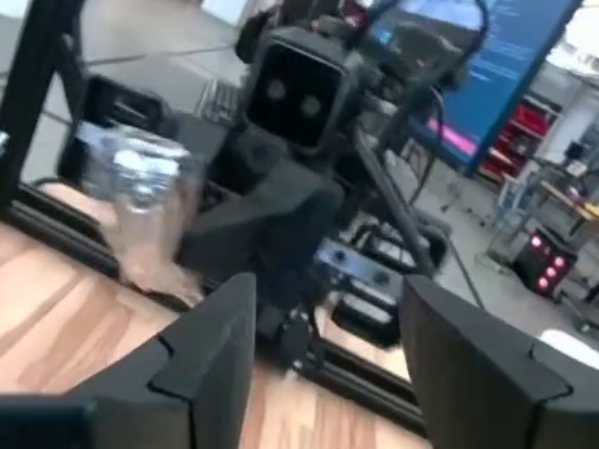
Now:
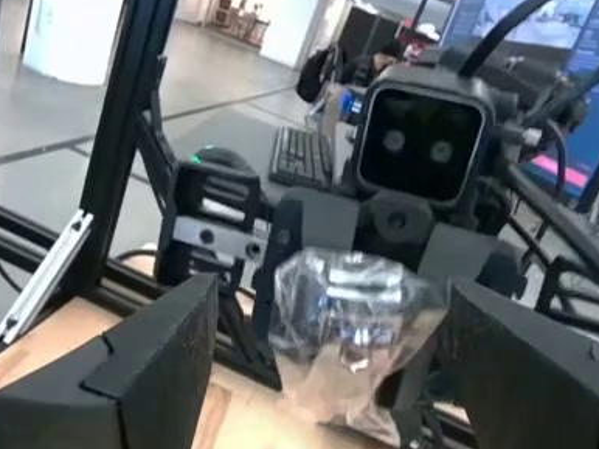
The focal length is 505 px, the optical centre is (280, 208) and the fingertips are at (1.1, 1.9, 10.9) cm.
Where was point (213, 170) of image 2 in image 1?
[124, 87]
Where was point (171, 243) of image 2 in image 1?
[74, 143]
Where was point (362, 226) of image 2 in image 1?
[231, 151]
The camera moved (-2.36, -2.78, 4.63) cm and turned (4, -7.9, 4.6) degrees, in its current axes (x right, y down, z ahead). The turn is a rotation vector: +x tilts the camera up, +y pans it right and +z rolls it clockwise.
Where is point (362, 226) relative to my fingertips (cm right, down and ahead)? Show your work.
In image 1: (231, 151)
Lens distortion: small
Corrected for the turn = (231, 151) rotated by (-4, 7.9, -4.6) degrees = (298, 188)
Disparity in x = 298 - 362 = -64 px
Pixels from centre = 298 - 280 = 18 px
Depth = (focal length * move right - pixels from centre * move ahead) / disparity = (505 * (-2.36) - 18 * 4.63) / (-64) = (-1191.8 - 83.34) / (-64) = -1275.14 / (-64) = 19.9 cm
Right of the camera = (x - centre x) * depth / focal length = (362 - 280) * 19.9 / 505 = 3.2 cm
Down from the camera = (y - centre y) * depth / focal length = (226 - 208) * 19.9 / 505 = 0.7 cm
From the fingertips = (right, down, depth) - fingertips = (3.2, 0.7, 19.9) - (1.1, 1.9, 10.9) = (2.1, -1.2, 9.0) cm
Would the fingertips close on that exact spot? no
